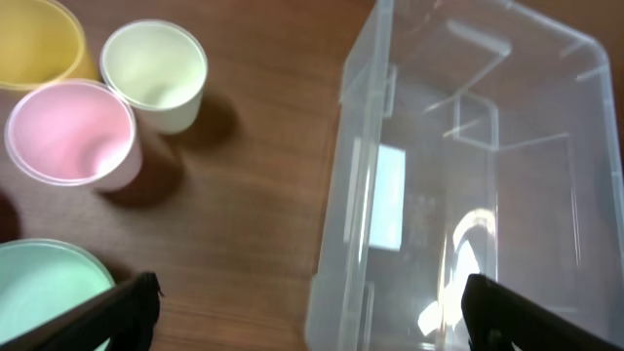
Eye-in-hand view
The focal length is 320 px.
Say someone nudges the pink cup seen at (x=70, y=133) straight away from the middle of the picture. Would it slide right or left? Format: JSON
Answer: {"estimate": "left"}
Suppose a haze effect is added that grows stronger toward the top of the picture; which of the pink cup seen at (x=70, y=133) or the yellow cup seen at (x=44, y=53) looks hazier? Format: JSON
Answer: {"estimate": "the yellow cup"}
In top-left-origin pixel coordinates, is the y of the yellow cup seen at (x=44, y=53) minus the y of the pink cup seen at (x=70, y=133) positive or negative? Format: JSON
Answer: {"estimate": "negative"}
